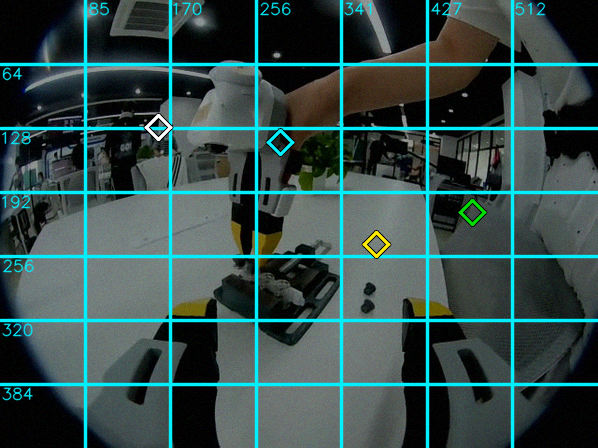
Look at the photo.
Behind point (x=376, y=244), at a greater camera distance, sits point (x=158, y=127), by 4.000 metres.
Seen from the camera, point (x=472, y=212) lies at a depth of 0.343 metres.
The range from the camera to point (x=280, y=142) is 0.173 metres.
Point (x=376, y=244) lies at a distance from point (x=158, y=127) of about 6.865 metres.
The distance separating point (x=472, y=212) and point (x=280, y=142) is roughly 0.451 metres.
